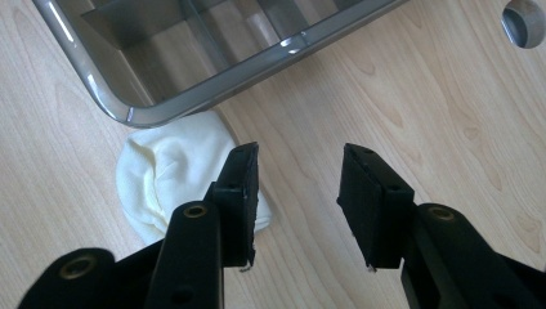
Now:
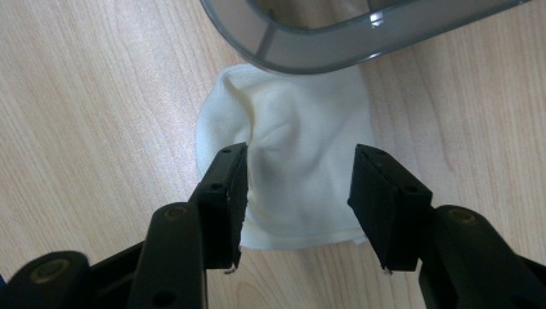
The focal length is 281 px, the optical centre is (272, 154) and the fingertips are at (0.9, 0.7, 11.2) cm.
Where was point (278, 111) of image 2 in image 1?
[169, 154]
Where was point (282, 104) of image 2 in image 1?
[172, 150]
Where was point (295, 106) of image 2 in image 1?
[182, 150]
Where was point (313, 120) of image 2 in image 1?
[196, 158]
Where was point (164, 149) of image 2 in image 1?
[99, 200]
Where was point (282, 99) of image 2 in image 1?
[171, 147]
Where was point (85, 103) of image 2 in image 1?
[36, 177]
